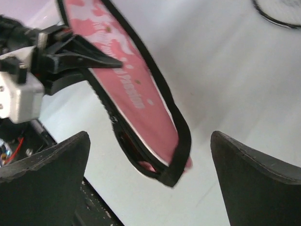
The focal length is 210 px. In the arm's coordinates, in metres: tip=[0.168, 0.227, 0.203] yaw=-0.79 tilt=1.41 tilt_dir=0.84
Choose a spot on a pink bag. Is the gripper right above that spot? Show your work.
Pink bag: pixel (137, 90)
Where the gripper would land: (178, 166)
Gap right in the picture ≈ -0.051 m
Gap up in the picture ≈ 0.109 m
Picture right, in the arm's axes = (cos(yaw), sin(yaw)) = (cos(-0.79), sin(-0.79)) = (0.704, -0.710)
Picture up, in the arm's axes = (-sin(yaw), cos(yaw)) = (0.710, 0.704)
Move = gap right × picture right + gap up × picture up = -0.051 × (0.704, -0.710) + 0.109 × (0.710, 0.704) = (0.041, 0.113) m
New position = tip + move = (0.168, 0.227) + (0.041, 0.113) = (0.209, 0.340) m
Length of the move = √(0.041² + 0.113²) = 0.120 m
Lined up (within 0.02 m)? 0.120 ≥ 0.02, so no
